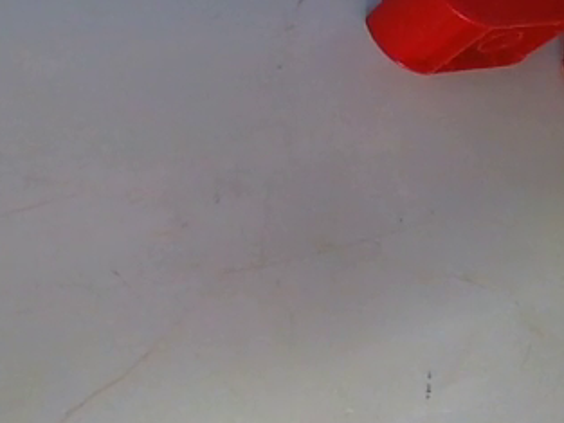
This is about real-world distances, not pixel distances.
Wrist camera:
The spot at (276, 112) lies at a distance from the spot at (146, 290) of about 2.3 in.
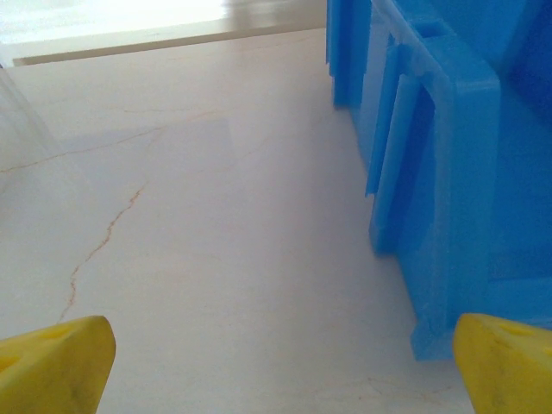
The spot at (242, 99) lies at a distance from the spot at (305, 287) of about 7.3 in.
